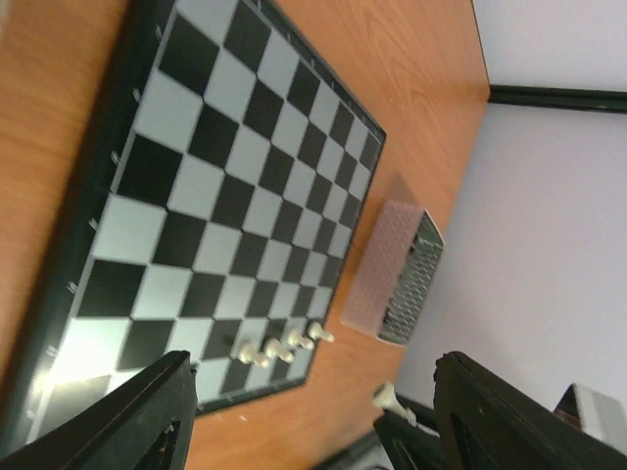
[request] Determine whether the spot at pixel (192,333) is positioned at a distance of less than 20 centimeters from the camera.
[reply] No
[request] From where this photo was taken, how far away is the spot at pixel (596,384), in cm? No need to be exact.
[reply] 65 centimeters
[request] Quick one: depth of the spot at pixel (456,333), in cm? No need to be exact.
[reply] 78 centimeters
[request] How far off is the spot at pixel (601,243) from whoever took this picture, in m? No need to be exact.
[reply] 0.69 meters
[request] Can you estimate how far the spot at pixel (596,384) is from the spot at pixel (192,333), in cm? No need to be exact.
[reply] 72 centimeters
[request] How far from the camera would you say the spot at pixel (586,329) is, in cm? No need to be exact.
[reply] 67 centimeters
